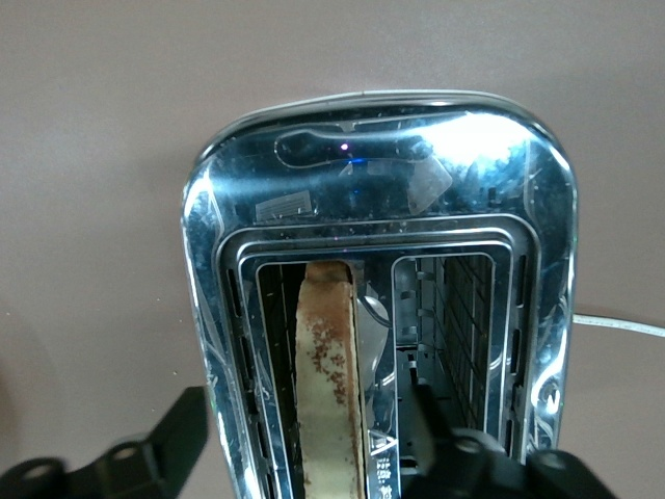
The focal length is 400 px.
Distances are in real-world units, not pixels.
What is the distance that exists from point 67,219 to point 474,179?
1.178 ft

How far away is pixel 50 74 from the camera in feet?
1.034

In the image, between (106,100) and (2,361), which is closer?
(106,100)

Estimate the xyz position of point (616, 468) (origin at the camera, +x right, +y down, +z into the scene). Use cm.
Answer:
(27.7, 21.4, 39.2)

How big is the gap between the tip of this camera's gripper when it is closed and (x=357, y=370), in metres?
0.023

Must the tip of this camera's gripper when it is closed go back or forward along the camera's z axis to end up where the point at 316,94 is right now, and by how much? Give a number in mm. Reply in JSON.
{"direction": "forward", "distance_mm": 140}

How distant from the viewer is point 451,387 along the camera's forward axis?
0.278m

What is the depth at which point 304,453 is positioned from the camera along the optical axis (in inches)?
5.90

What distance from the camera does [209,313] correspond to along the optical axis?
163 millimetres

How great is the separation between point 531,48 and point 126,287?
0.388 metres

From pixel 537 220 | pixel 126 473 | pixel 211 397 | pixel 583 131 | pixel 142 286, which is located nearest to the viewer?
pixel 126 473

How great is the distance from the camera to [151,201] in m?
0.342

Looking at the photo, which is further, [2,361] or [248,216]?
[2,361]

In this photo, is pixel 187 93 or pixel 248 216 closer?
pixel 248 216

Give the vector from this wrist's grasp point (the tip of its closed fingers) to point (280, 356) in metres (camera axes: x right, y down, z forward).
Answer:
(-0.013, -0.014, 0.010)

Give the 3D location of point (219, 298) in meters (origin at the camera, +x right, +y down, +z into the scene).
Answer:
(-0.046, 0.019, 0.160)

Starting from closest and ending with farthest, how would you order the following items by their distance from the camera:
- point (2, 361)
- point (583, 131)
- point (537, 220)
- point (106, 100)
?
point (537, 220) < point (583, 131) < point (106, 100) < point (2, 361)

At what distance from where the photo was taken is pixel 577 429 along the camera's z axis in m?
0.382

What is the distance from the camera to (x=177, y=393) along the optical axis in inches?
16.00

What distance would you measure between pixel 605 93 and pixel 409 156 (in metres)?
0.241

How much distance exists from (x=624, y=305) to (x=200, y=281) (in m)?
0.350

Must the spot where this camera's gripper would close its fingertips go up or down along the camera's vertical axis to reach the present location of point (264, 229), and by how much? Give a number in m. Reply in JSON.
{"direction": "up", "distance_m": 0.068}

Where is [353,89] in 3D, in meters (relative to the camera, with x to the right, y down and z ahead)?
(0.014, -0.121, 0.301)

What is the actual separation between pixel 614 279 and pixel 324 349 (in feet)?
0.995

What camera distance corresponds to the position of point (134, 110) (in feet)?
1.046

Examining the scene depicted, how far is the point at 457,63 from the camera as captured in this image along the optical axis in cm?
28.9

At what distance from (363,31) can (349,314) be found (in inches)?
9.05
